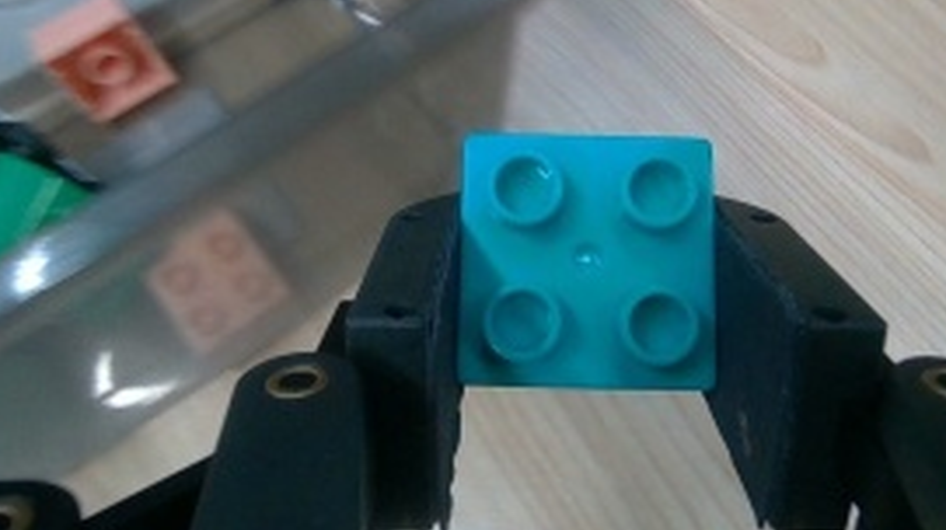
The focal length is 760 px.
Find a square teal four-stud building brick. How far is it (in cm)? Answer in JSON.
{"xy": [584, 207], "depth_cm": 10.0}
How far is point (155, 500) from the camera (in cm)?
6.6
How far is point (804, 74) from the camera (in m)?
0.272
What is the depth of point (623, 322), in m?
0.095
